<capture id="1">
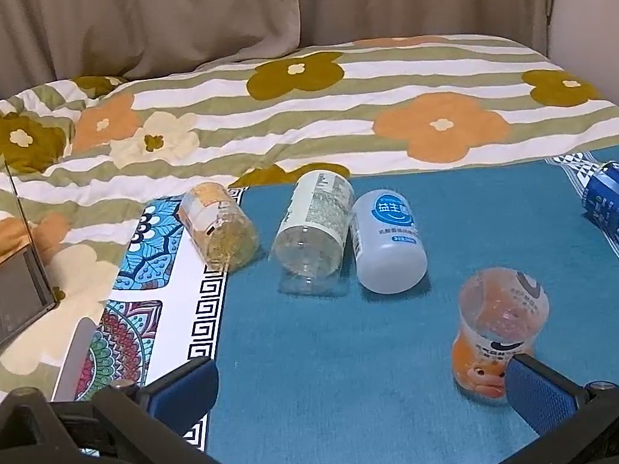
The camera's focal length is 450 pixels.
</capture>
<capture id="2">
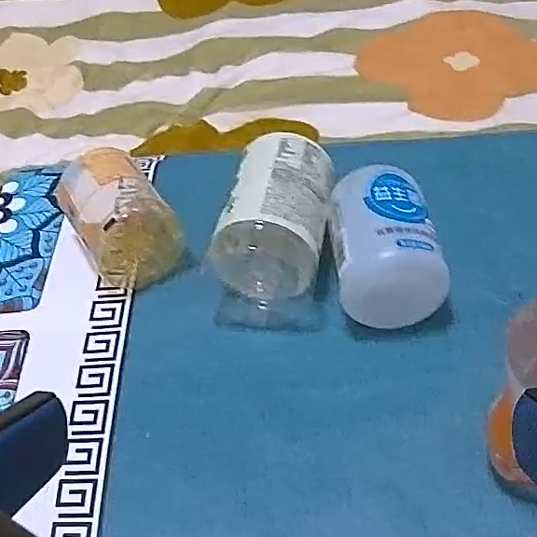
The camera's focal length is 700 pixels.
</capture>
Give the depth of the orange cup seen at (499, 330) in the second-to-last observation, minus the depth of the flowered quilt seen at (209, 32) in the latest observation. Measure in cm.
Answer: -79.3
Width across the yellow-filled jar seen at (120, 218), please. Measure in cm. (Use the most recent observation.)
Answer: 5.6
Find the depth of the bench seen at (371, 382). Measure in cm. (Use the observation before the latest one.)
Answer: 33.6
